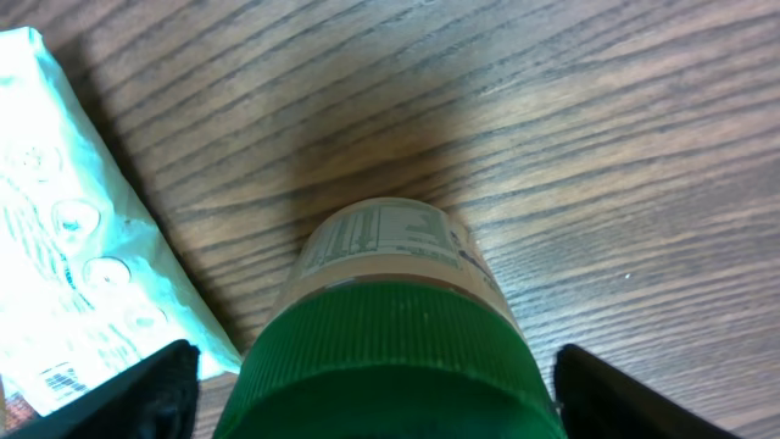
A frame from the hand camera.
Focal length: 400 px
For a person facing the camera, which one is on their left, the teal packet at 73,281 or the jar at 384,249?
the jar
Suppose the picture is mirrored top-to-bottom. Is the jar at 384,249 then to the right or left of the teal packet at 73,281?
right
